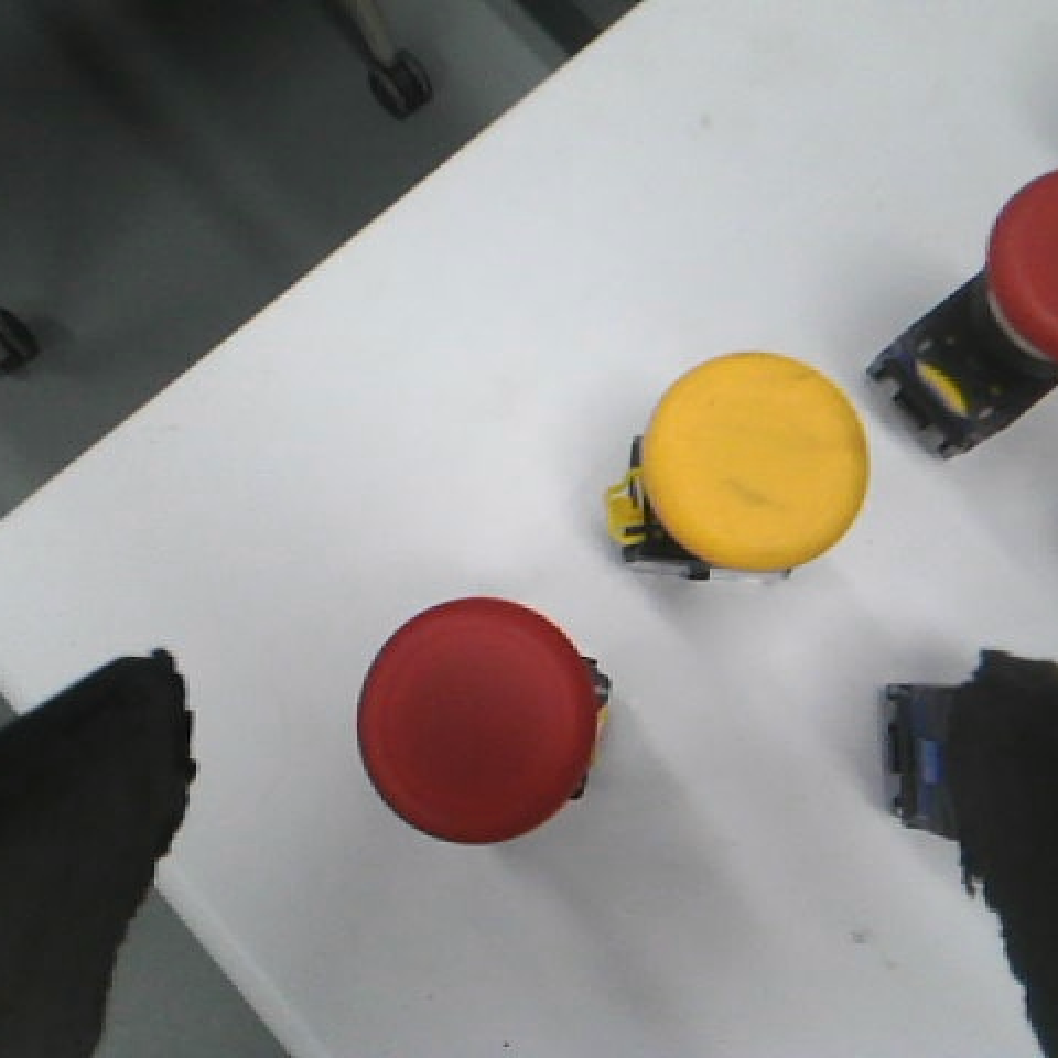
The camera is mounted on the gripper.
From this photo, how wide is the domed yellow-orange button located at (752, 446)? I need it in millimetres.
38
Exceeds 20 millimetres in width: the red button located at (477, 710)? Return a boolean.
true
I'd like to know the distance between the domed yellow-orange button located at (752, 446) and the red button located at (477, 710). I need it in millimetres.
63
How far does the camera sit from the red button located at (477, 710)? I need it in millimetres.
172
